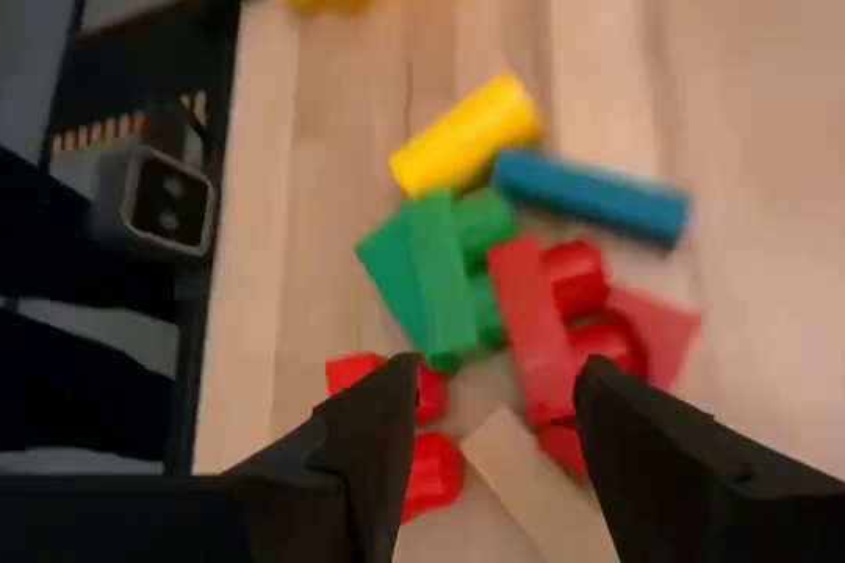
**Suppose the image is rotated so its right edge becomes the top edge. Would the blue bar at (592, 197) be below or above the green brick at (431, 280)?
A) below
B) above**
B

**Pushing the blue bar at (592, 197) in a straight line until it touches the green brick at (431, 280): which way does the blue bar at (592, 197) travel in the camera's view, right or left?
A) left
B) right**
A

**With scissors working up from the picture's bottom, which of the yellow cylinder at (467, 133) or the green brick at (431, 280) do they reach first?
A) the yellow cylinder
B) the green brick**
B

